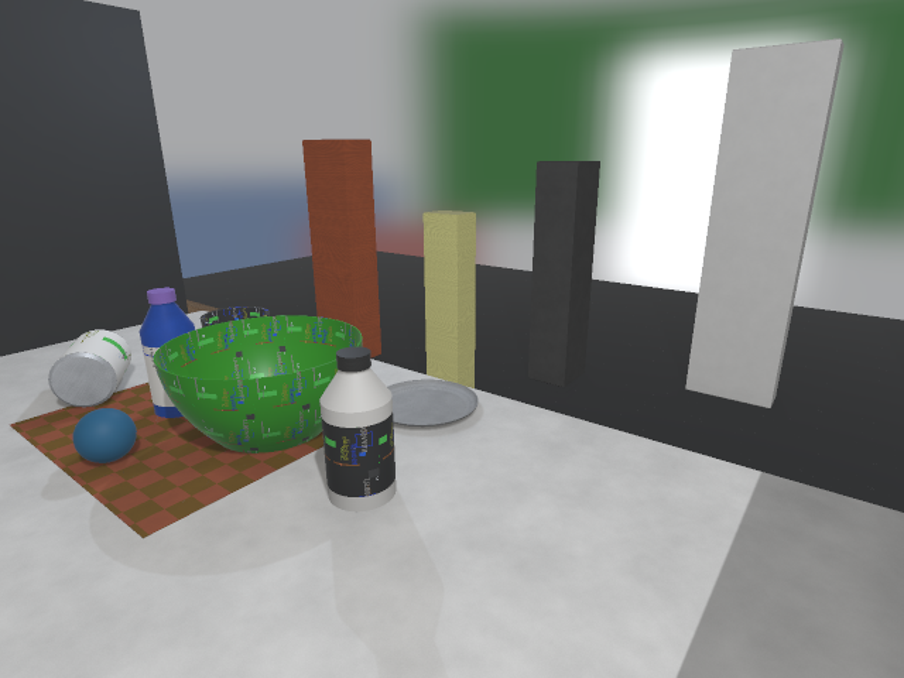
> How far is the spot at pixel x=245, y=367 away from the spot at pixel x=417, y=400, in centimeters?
22.6 centimetres
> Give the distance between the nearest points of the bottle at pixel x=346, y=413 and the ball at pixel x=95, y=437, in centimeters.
22.3 centimetres
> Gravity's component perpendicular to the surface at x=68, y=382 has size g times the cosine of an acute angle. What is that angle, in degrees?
90 deg
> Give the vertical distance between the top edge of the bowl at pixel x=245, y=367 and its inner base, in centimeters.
10.1 centimetres
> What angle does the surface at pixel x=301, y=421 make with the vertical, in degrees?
29 deg
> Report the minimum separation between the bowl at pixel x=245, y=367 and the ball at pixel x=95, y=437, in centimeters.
4.5 centimetres
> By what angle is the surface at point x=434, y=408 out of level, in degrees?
0 deg
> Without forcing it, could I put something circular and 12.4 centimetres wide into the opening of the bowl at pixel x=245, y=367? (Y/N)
Y
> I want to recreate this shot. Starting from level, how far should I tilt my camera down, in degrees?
18 deg
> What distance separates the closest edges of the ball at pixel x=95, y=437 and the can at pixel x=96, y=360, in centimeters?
12.6 centimetres
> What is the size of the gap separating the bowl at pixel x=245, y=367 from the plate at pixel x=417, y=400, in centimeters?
3.7 centimetres
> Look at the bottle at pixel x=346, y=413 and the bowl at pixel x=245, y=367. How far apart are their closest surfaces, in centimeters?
4.2 centimetres
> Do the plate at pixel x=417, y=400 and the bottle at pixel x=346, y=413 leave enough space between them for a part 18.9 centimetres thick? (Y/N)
N
